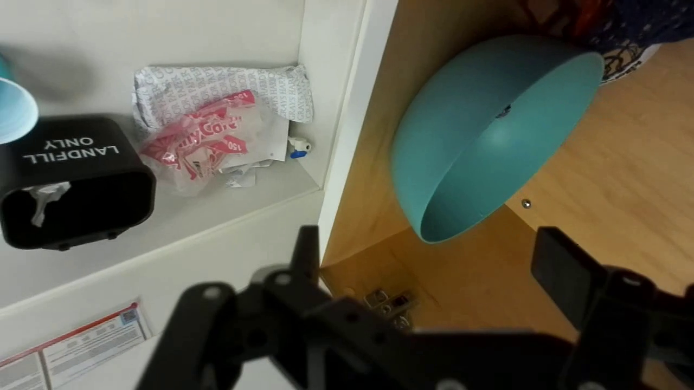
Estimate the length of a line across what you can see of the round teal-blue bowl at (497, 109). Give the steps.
Real size ≈ 14.0 cm
Edge pixels: (403, 210), (561, 42)
Size in pixels = √((561 − 403)² + (210 − 42)²) = 231 px
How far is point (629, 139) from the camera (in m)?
0.386
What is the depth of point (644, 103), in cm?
36.3
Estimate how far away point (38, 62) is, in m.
0.568
